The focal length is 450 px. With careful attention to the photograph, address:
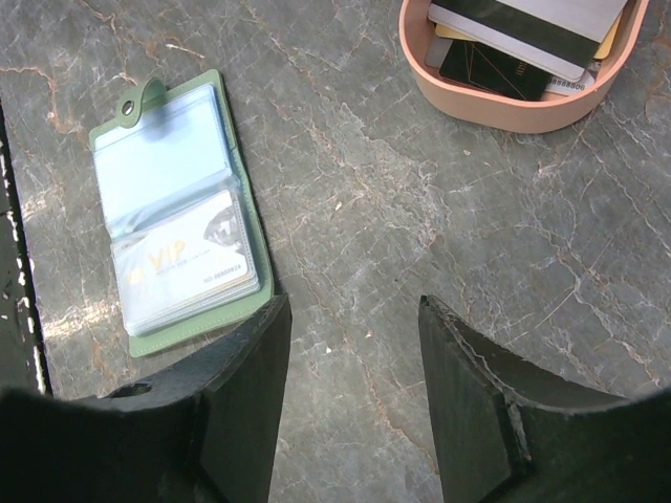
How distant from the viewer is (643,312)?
0.199m

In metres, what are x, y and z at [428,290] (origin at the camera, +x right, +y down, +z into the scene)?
(0.048, 0.020, 0.233)

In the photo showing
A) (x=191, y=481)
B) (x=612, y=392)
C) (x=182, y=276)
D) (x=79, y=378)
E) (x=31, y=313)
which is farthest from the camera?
(x=31, y=313)

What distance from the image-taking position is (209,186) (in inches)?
10.74

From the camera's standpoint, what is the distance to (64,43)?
341 millimetres

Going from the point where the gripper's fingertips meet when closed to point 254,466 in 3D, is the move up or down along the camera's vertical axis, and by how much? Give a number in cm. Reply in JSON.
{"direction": "down", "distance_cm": 2.9}

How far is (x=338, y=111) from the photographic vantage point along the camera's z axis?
10.32 inches

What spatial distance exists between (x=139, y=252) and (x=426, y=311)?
0.685 feet

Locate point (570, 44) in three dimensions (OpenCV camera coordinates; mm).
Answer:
(113, -99, 210)

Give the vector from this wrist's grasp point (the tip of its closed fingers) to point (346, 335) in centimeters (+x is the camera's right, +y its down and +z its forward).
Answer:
(0.0, 2.8, 9.5)

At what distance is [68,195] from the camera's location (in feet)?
1.055

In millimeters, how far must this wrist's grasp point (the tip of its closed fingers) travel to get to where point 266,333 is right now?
47

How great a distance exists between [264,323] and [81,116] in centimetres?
28.9

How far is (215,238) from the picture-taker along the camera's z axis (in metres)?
0.263

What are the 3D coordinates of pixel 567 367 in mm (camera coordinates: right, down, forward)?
(110, 55, 207)

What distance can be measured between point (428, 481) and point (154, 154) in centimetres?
24.6

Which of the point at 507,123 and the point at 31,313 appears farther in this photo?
the point at 31,313

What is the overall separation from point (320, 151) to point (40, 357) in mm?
234

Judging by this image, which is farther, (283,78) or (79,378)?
(79,378)

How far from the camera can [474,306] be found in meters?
0.224

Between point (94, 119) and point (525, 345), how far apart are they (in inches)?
12.31

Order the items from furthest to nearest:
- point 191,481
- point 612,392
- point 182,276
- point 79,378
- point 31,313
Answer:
point 31,313
point 79,378
point 182,276
point 612,392
point 191,481

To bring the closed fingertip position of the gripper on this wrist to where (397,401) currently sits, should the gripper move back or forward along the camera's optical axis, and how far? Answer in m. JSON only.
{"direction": "forward", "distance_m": 0.082}

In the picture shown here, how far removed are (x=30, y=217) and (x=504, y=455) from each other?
1.193 feet

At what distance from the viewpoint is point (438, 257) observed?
23.3 cm

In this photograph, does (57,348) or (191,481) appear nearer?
(191,481)

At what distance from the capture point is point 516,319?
0.217 m
